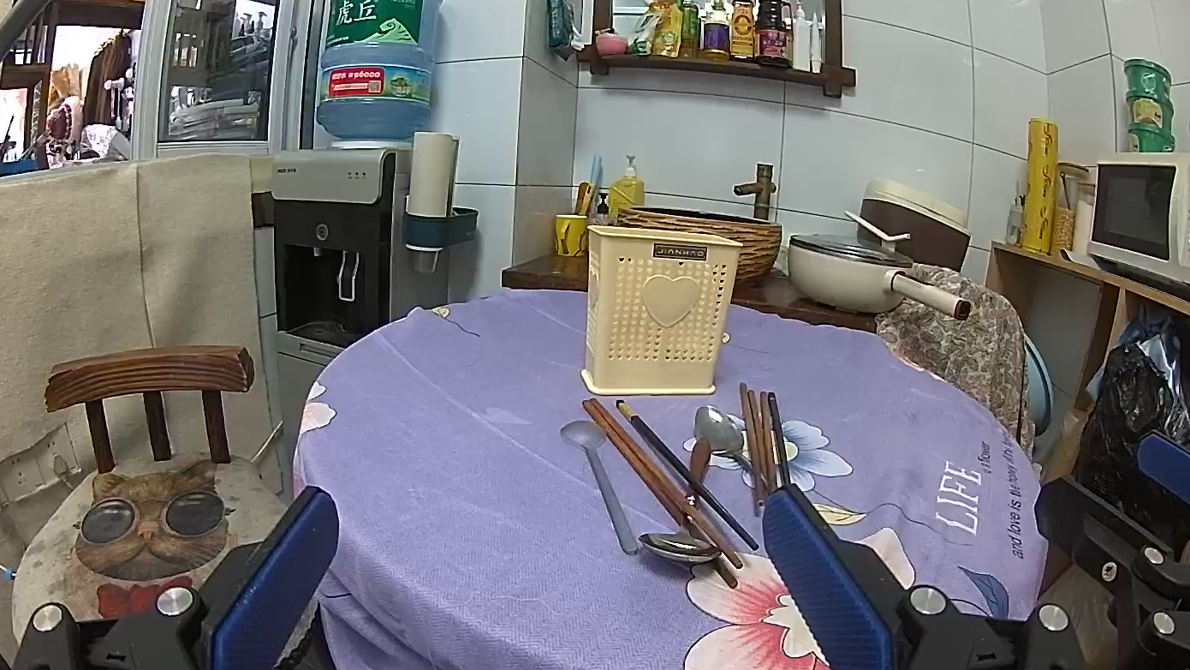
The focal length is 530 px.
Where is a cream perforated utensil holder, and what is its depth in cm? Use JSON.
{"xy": [659, 291], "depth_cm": 47.8}
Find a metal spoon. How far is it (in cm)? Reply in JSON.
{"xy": [716, 427], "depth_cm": 40.6}
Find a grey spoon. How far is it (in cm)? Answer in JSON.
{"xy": [583, 434], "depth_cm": 41.2}
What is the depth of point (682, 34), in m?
1.204
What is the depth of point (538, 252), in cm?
132.7
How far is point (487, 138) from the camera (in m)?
1.133
